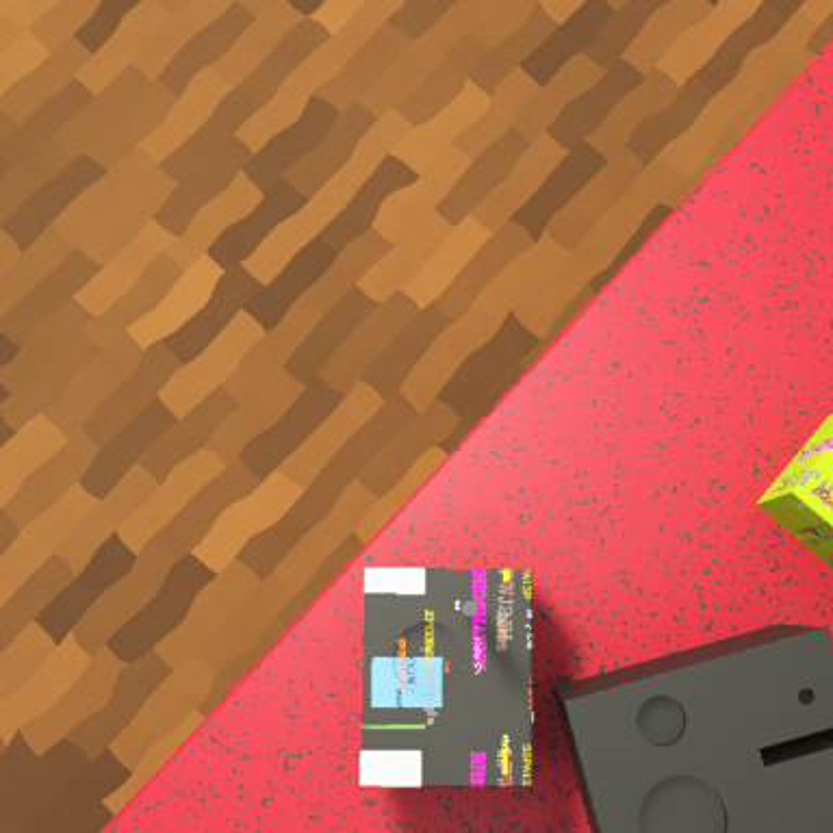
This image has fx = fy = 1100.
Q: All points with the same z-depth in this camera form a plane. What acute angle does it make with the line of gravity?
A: 80°
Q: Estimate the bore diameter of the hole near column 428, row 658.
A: 27 millimetres
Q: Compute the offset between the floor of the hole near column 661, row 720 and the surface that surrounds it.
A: 5 millimetres
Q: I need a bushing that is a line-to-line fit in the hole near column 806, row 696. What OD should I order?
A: 6 millimetres
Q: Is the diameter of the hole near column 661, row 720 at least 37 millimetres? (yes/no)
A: No
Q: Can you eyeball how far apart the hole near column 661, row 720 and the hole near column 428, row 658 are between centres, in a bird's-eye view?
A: 89 millimetres
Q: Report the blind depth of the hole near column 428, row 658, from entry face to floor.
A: 3 millimetres
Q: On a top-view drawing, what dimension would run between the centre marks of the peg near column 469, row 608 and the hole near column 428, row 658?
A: 25 millimetres
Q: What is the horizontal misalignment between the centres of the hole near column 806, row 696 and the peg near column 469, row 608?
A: 128 millimetres
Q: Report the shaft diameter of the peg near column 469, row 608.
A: 5 millimetres
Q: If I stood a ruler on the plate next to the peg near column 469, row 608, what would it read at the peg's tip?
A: 49 millimetres
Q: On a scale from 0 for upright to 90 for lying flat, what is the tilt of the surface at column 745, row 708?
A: 90°
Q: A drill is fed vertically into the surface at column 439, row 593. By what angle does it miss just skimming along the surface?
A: 90°
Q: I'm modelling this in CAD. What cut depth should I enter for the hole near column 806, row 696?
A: 5 millimetres
